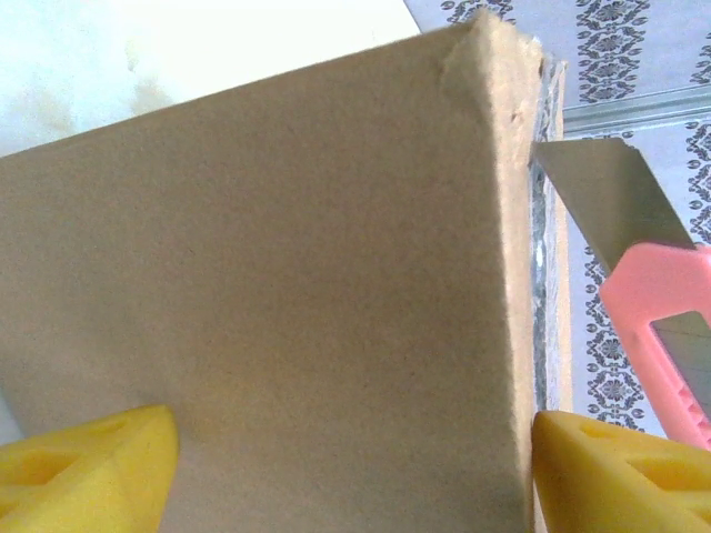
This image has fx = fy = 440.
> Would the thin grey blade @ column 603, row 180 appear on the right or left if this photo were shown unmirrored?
Right
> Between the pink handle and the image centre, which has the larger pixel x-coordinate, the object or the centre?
The object
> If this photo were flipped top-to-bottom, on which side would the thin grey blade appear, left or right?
Right
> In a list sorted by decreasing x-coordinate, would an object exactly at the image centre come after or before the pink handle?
After
